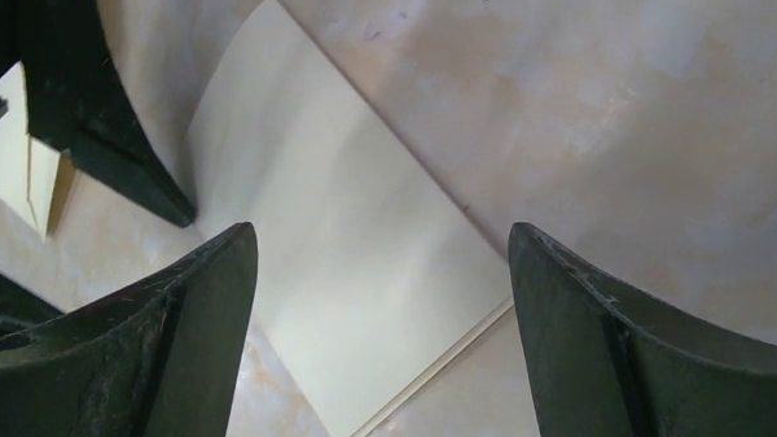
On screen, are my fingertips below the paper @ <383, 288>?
No.
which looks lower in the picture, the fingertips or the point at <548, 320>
The point at <548, 320> is lower in the picture.
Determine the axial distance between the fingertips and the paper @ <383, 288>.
1.2 centimeters along the approach axis.
